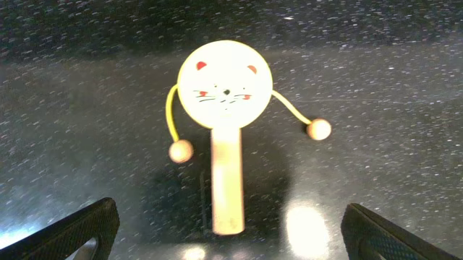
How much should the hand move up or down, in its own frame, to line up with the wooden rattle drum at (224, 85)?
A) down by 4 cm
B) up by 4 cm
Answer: B
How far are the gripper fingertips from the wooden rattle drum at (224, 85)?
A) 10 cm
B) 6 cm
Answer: B
